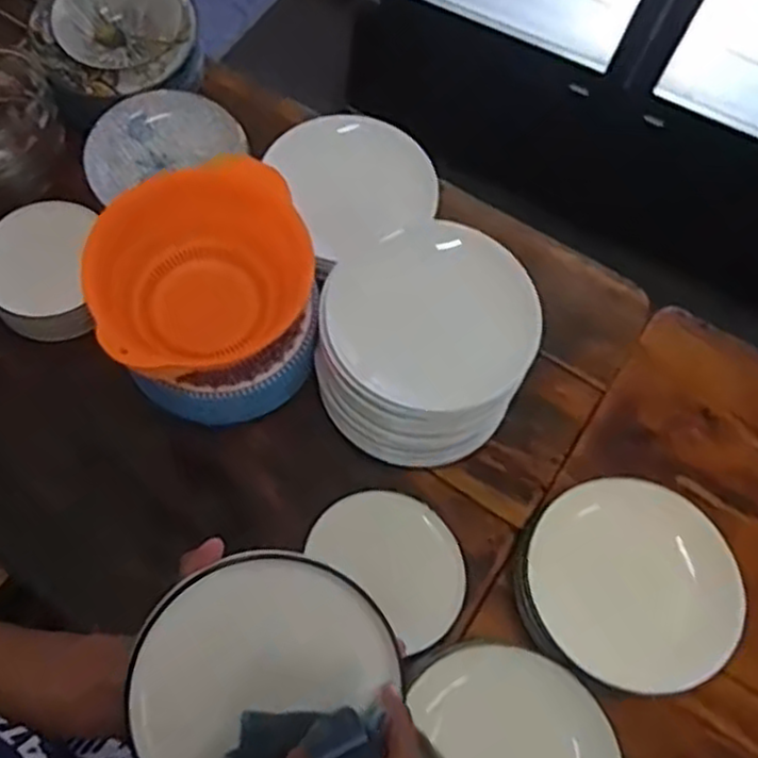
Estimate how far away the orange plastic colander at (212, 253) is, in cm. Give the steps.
Edges: (80, 266), (316, 266)
True span ≈ 25.2 cm
Apparent span = 316 - 80 = 236 px
Focal length ≈ 780 px
Depth = focal length * true span / apparent span = 780 * 25.2 / 236 = 83.3 cm
